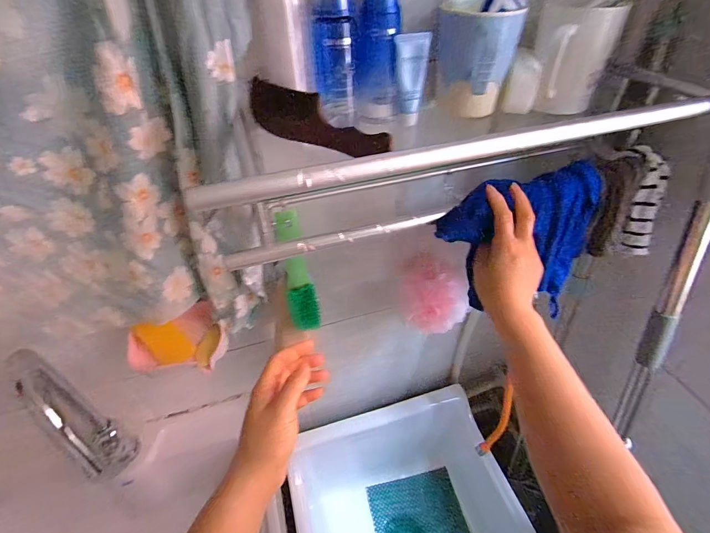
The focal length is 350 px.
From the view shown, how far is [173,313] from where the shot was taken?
1.615 ft

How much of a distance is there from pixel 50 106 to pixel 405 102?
1.161 feet

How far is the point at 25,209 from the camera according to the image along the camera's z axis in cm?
38.6

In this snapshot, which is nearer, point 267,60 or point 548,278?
point 267,60

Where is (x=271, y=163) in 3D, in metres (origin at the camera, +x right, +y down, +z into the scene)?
(-0.108, -0.133, 0.456)

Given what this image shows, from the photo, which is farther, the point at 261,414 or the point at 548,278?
the point at 548,278

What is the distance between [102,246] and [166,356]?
0.182 meters

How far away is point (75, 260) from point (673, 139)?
2.451ft

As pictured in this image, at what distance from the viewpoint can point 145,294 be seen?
0.446 meters

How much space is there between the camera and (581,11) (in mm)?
364

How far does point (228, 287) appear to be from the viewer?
496 millimetres

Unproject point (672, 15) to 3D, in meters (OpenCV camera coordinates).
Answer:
(0.406, -0.322, 0.452)

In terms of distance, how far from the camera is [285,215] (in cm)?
44.2

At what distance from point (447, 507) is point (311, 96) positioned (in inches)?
43.60

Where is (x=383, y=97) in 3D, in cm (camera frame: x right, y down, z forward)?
(3.2, -19.1, 40.0)

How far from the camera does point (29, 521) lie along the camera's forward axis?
26.28 inches

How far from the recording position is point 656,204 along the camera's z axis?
46.6 centimetres

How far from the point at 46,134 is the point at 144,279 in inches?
6.93

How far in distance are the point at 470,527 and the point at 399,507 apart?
19.4cm

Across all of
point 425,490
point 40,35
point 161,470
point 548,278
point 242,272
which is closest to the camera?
point 40,35

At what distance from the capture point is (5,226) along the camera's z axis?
0.389 meters

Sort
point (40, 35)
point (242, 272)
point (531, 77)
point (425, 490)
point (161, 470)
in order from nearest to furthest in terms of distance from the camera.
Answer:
point (40, 35) → point (531, 77) → point (242, 272) → point (161, 470) → point (425, 490)
